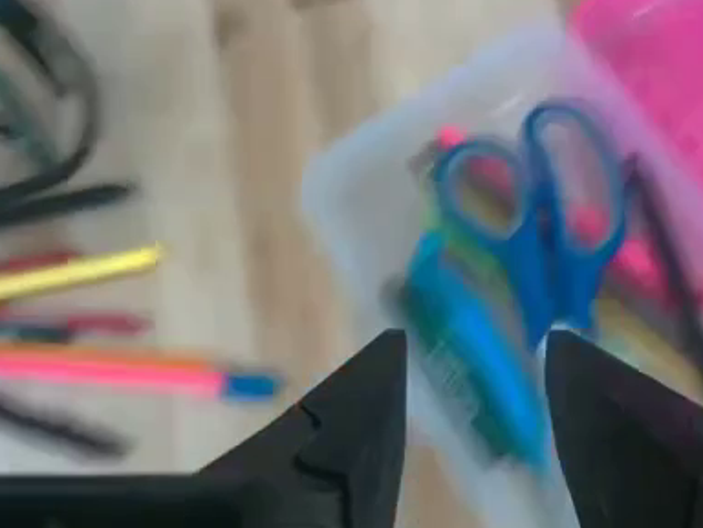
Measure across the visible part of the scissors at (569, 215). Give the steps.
Real size ≈ 5.8 cm
Edges: (491, 254), (623, 189)
Size in the image = √((623 - 491)² + (254 - 189)²) = 147 px
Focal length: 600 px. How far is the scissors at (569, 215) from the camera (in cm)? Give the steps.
Depth = focal length · real size / size in the image = 600 · 5.8 / 147 = 23.7 cm
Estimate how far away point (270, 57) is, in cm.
30.2
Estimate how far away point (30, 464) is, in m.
0.260
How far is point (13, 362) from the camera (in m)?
0.268
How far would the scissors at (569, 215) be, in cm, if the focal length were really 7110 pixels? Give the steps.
Depth = focal length · real size / size in the image = 7110 · 5.8 / 147 = 280.5 cm
